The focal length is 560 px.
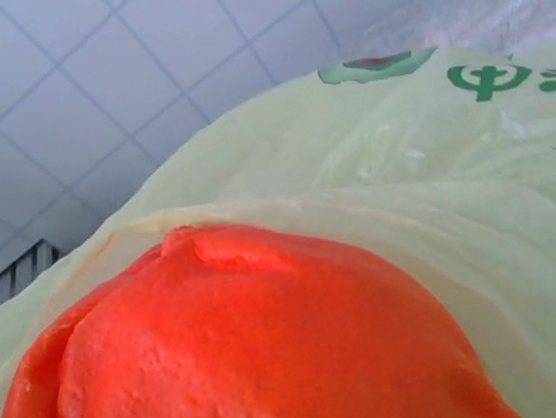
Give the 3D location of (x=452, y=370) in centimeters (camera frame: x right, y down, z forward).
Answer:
(2.1, 1.9, 6.6)

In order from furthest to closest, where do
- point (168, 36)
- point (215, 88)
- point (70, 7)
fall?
point (215, 88) → point (168, 36) → point (70, 7)

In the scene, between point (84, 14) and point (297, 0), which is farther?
point (297, 0)

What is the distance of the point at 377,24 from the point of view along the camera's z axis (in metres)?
0.461

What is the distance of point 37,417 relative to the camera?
6.5 cm

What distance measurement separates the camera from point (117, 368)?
0.214 feet

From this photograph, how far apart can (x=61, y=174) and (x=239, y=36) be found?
0.203 meters

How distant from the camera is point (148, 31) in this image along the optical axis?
46.7cm

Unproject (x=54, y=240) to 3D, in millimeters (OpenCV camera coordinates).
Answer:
(-223, 32, 544)

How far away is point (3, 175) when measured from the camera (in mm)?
490

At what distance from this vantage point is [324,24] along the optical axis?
0.516 metres

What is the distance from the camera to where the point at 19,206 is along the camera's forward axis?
0.512 metres

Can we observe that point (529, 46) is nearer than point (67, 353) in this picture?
No

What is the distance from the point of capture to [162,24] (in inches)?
18.43

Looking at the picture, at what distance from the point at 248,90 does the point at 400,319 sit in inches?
18.73

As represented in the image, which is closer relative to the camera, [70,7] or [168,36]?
[70,7]

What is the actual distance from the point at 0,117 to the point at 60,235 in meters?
0.131

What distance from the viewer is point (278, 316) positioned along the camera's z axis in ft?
0.215

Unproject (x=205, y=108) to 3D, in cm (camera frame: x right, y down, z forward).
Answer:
(-6.7, -9.2, 52.2)

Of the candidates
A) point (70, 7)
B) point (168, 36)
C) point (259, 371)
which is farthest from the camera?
point (168, 36)

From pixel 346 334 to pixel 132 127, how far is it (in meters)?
0.474
